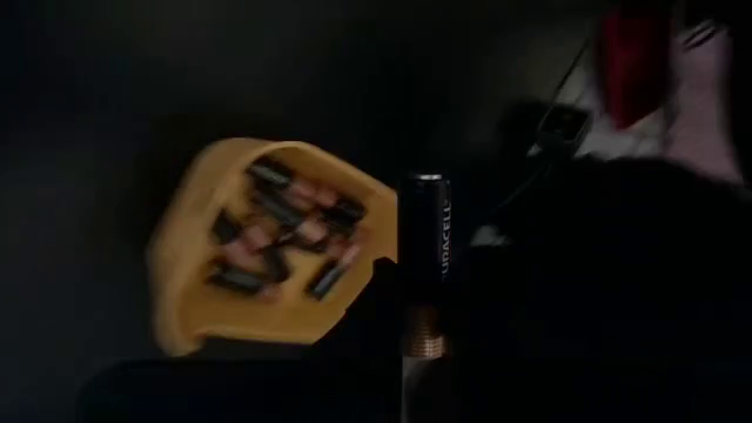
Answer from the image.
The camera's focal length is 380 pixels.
width across the dark battery seen at column 424, row 219 (centimeters) = 1.3
the dark battery seen at column 424, row 219 overall length (centimeters) = 3.1
